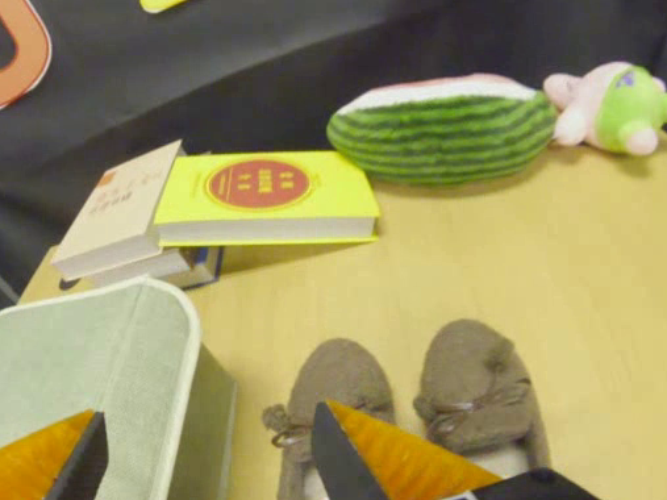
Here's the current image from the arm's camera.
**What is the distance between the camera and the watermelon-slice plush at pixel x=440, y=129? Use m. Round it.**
0.49 metres

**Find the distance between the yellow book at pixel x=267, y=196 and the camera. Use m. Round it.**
0.54 metres

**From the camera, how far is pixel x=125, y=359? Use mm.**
259 millimetres

